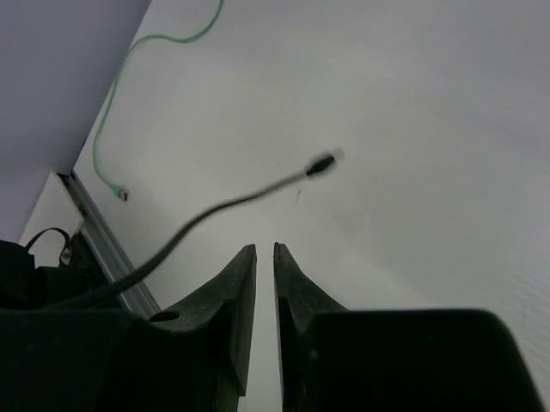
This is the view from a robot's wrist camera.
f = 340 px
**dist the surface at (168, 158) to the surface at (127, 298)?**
17.4cm

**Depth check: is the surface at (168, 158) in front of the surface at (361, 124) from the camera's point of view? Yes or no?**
no

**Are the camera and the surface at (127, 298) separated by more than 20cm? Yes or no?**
yes

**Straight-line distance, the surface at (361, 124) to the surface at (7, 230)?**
68.1cm

